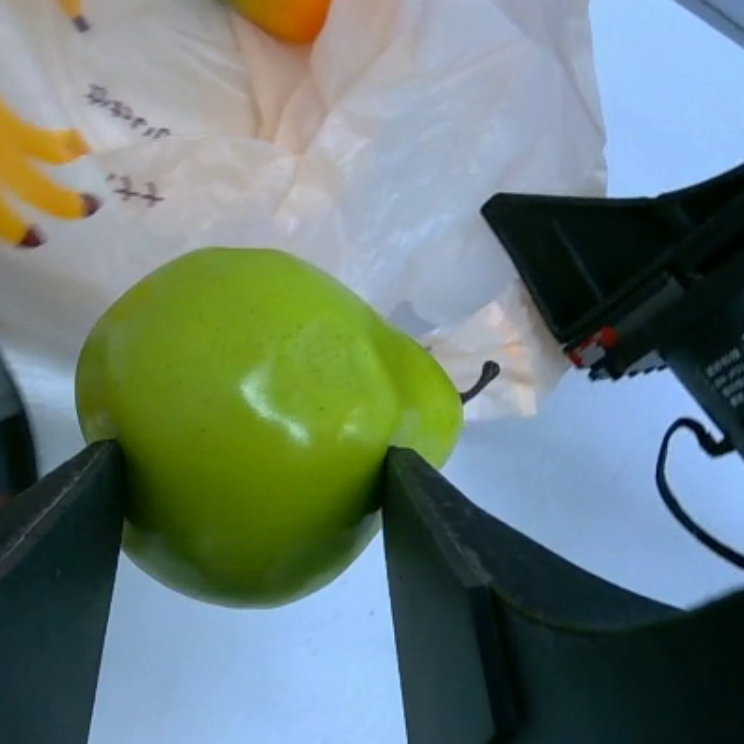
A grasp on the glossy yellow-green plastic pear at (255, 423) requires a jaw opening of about 71 millimetres.
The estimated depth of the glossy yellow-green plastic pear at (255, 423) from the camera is 132 millimetres.
